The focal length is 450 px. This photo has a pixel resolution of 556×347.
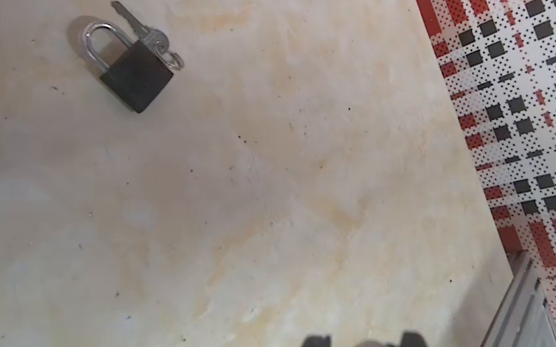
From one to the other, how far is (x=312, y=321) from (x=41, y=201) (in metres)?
0.190

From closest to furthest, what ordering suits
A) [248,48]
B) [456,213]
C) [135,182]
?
[135,182] < [248,48] < [456,213]

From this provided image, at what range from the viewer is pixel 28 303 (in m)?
0.240

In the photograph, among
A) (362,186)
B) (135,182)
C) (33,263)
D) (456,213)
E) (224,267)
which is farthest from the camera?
(456,213)

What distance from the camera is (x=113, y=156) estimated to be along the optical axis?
274 millimetres

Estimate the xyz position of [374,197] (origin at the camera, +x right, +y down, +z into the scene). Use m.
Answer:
(0.092, 0.020, 0.420)

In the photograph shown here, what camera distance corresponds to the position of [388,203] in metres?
0.433

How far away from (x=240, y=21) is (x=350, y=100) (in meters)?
0.132

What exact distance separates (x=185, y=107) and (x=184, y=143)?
0.076 ft

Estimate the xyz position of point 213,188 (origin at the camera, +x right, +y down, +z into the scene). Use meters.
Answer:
(-0.038, 0.007, 0.311)

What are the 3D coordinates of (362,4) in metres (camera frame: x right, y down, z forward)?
(0.094, -0.174, 0.473)

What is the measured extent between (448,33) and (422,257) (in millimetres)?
331

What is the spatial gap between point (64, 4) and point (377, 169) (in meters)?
0.283

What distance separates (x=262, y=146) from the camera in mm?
344

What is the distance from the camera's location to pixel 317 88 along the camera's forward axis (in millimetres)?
398

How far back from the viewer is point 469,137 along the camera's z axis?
25.47 inches

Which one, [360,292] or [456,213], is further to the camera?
[456,213]

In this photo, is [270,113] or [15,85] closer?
[15,85]

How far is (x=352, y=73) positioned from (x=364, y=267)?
6.77 inches

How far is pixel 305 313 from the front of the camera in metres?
0.341

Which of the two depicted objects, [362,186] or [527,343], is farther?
[527,343]

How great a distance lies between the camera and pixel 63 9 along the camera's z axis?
26.9 cm

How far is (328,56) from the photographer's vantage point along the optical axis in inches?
16.44
